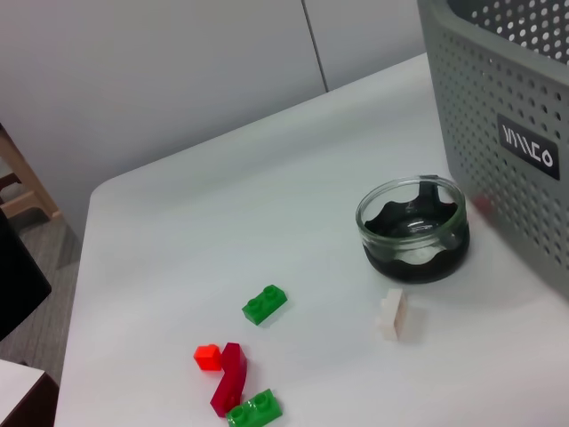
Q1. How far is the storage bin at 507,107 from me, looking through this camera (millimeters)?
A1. 294 millimeters.

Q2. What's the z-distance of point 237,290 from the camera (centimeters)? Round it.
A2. 43 centimeters.

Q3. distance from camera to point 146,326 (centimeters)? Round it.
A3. 43 centimeters.

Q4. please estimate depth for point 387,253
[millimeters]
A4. 358 millimeters.

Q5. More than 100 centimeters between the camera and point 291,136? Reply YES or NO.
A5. NO.

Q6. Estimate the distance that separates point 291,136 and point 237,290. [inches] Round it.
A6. 10 inches.

